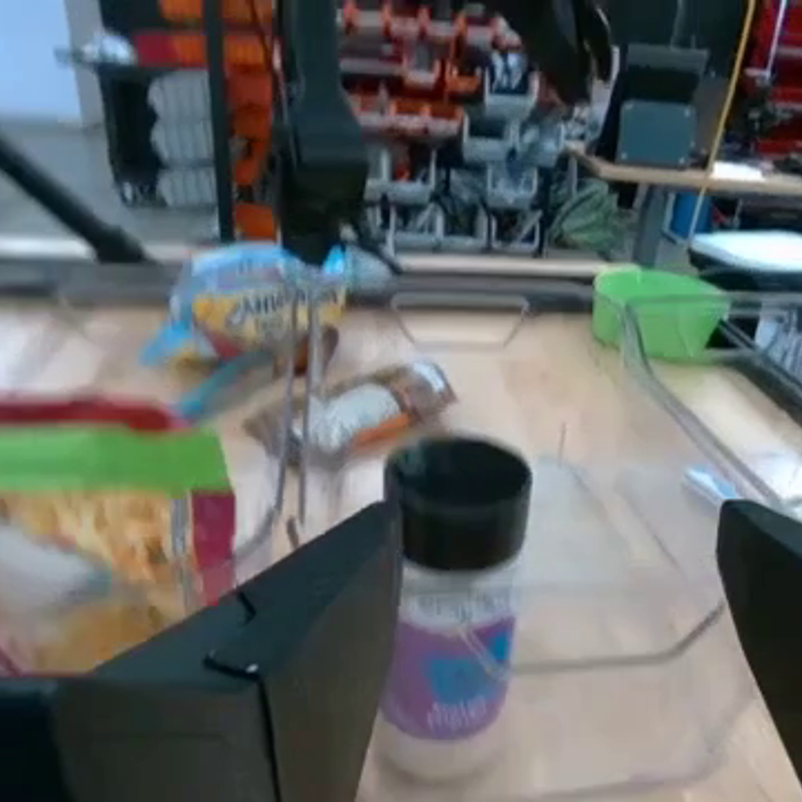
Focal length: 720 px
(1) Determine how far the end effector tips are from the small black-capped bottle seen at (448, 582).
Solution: 10.2 centimetres
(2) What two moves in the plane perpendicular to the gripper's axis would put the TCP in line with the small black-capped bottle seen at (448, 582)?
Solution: 2.2 centimetres to the left, 6.3 centimetres down
